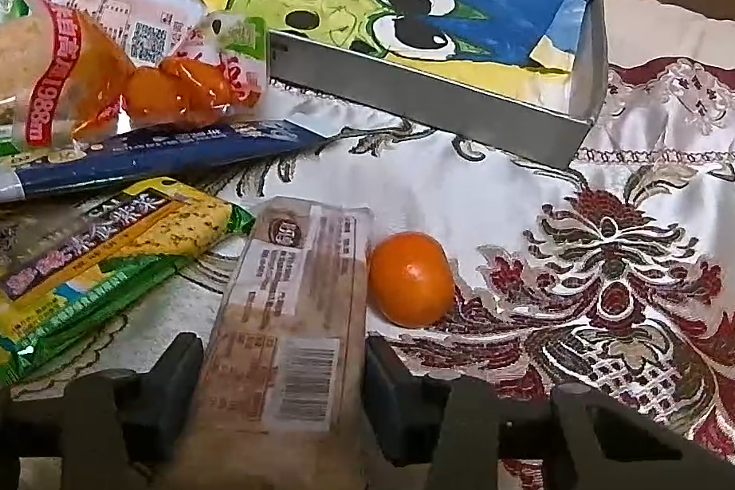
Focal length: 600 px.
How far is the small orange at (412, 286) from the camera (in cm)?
20.4
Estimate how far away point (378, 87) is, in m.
0.28
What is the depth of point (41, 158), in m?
0.23
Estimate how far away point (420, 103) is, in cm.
28.0
